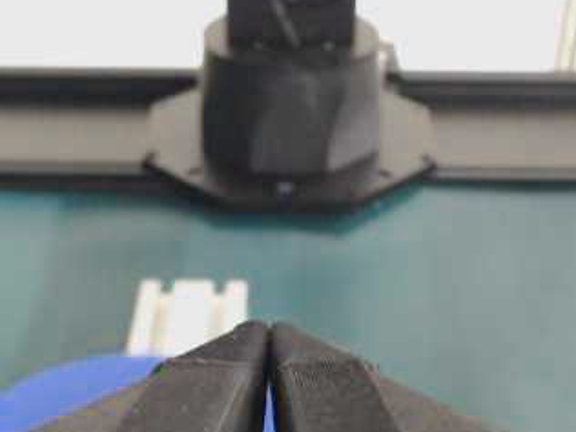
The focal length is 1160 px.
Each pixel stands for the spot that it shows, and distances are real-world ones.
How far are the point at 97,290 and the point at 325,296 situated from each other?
5.56 inches

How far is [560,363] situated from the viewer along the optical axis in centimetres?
65.1

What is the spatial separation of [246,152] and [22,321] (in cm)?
22.1

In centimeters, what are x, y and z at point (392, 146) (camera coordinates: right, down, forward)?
(7.9, -5.2, 88.4)

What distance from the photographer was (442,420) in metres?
0.11

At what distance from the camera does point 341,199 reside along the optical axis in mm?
807

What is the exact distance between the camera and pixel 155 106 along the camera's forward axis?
0.95 meters

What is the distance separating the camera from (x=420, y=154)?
34.42 inches

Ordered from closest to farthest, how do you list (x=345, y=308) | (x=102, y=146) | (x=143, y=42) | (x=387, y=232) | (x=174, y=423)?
(x=174, y=423), (x=345, y=308), (x=387, y=232), (x=102, y=146), (x=143, y=42)

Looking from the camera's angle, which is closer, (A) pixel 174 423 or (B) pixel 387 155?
(A) pixel 174 423

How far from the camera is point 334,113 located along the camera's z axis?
2.693ft

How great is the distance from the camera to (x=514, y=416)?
0.61 m

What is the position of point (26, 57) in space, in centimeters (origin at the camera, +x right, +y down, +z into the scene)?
(-27.0, -16.4, 121.5)

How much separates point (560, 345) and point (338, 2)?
28.7cm

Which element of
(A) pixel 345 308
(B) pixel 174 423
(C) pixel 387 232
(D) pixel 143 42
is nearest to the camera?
(B) pixel 174 423

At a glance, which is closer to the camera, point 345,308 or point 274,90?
point 345,308

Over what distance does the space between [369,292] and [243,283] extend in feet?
0.26

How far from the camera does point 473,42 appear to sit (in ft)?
4.17

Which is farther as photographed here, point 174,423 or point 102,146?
point 102,146

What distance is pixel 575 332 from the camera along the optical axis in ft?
2.24

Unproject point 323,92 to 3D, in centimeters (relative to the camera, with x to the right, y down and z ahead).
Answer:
(2.5, -8.5, 80.9)

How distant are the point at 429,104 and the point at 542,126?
0.10m

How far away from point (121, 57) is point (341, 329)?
62.7 centimetres
